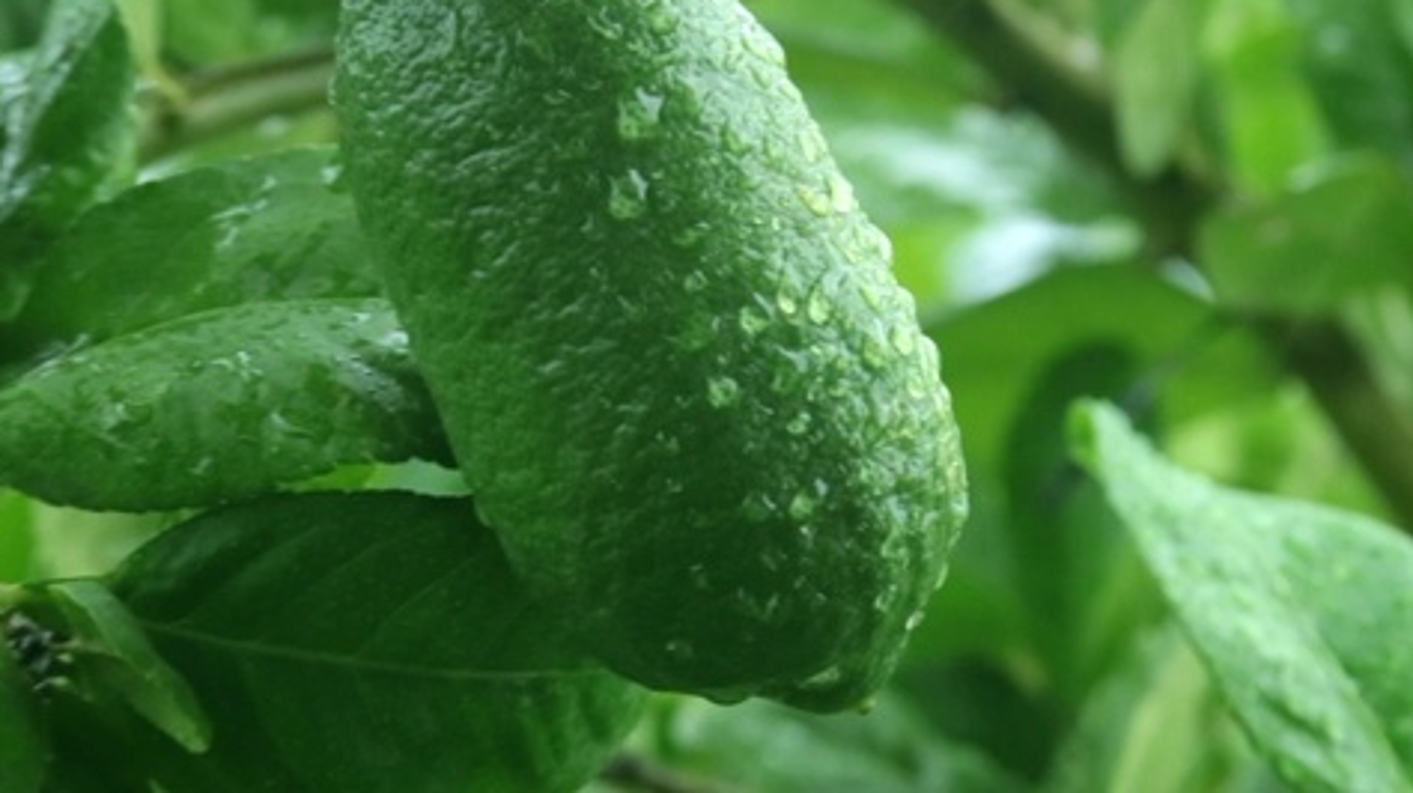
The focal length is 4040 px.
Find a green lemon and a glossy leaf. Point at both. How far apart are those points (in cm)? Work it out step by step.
Green lemon: pixel (639, 281), depth ≈ 39.2 cm
Glossy leaf: pixel (201, 248), depth ≈ 45.0 cm
Offset in the image plane ≈ 5.3 cm
Depth offset = 45.0 - 39.2 = 5.8 cm
Distance = √(offset in the image plane² + depth offset²) = √(5.3² + 5.8²) = 7.9 cm
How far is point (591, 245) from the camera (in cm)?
39.3
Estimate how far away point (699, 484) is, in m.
0.394
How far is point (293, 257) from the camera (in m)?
0.444
